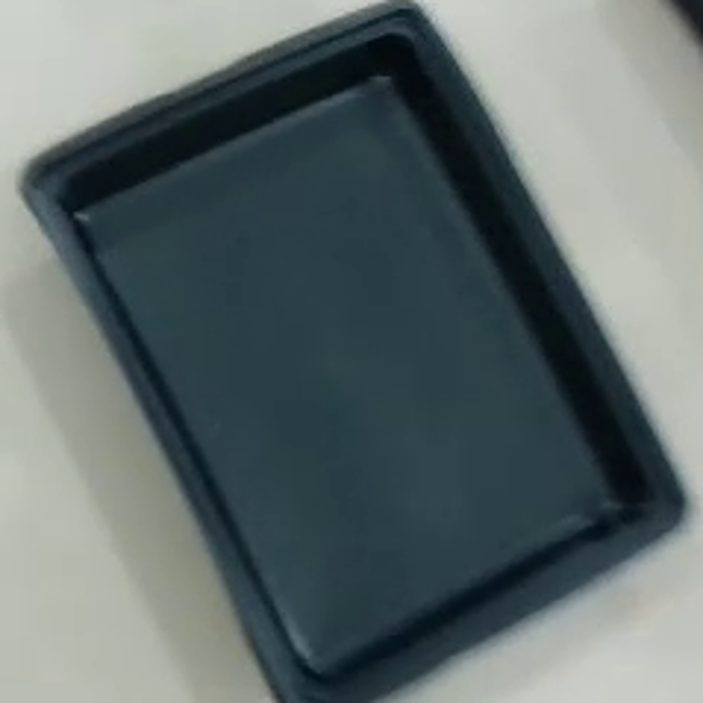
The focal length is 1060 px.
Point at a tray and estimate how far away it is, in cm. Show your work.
Position in the image: (316, 260)
Opposite edges: (219, 75), (498, 629)
Size in the image = sqrt((498 - 219)^2 + (629 - 75)^2) = 620 px
Real size ≈ 18.6 cm
Distance = focal length * real size / size in the image = 1060 * 18.6 / 620 = 31.8 cm
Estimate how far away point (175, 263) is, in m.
0.328
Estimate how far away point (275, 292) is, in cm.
33.0
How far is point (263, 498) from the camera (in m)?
0.327
